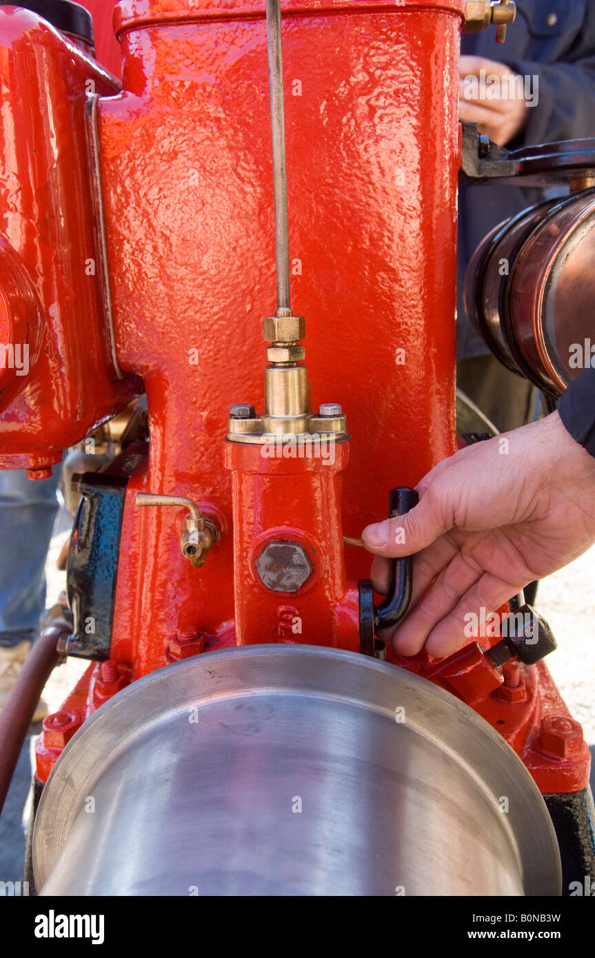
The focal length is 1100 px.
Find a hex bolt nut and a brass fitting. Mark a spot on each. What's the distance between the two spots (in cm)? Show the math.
Hex bolt nut: at (284, 566), depth: about 72.6 cm
Brass fitting: at (192, 528), depth: about 77.9 cm
Gap in the image plane: about 6.9 cm
Depth gap = 77.9 - 72.6 = 5.3 cm
Distance = sqrt(gap in the image plane^2 + depth gap^2) = sqrt(6.9^2 + 5.3^2) = 8.7 cm
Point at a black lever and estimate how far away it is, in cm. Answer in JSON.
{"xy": [397, 566], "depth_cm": 77.2}
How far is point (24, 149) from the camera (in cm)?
73.6
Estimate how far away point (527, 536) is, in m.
0.832
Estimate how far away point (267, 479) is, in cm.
71.3
